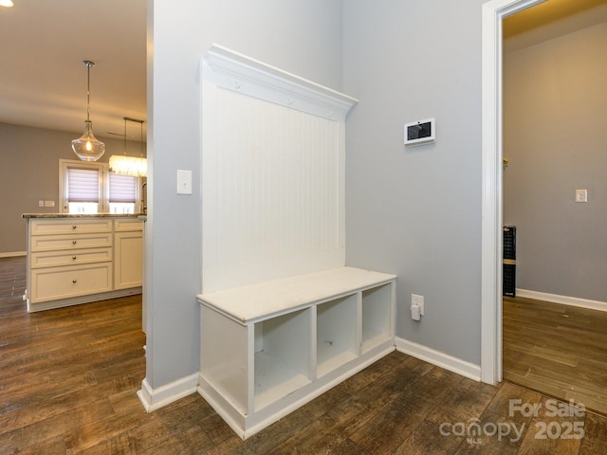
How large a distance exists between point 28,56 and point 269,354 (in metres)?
4.11

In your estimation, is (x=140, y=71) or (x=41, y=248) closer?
(x=41, y=248)

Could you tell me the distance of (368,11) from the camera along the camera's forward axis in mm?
2242

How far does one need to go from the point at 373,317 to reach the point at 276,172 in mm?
1229

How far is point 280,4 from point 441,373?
254cm

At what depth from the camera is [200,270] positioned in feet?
5.33

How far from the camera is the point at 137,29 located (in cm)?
284

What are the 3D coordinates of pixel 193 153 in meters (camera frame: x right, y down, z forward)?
(-0.57, -0.39, 1.58)

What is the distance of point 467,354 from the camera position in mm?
1763

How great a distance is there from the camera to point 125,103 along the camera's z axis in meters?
4.78

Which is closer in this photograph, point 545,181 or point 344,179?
point 344,179

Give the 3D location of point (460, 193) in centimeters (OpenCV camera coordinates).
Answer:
(92, -20, 178)

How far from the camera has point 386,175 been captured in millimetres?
2125

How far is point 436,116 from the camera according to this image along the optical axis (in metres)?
1.87

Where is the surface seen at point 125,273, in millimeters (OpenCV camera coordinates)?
(-1981, 512, 3371)

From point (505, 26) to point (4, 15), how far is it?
4.52 meters

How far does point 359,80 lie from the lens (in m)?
2.28

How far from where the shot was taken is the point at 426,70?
192 cm

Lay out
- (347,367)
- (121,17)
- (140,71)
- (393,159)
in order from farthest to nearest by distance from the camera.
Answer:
1. (140,71)
2. (121,17)
3. (393,159)
4. (347,367)

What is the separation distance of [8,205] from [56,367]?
20.2 ft

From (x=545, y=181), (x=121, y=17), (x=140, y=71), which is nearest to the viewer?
(x=121, y=17)

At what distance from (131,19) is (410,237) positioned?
3.02 metres
